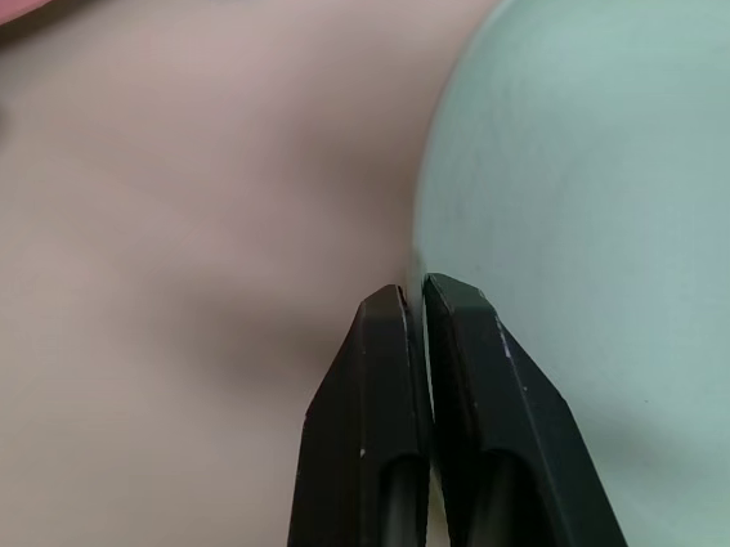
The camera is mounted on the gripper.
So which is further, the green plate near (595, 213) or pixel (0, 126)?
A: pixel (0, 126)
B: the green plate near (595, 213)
A

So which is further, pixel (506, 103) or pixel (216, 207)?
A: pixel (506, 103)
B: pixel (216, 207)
B

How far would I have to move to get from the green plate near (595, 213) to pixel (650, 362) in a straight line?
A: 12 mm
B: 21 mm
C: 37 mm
C

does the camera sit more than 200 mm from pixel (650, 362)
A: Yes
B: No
B

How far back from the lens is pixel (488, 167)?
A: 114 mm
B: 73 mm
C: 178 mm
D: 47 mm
A

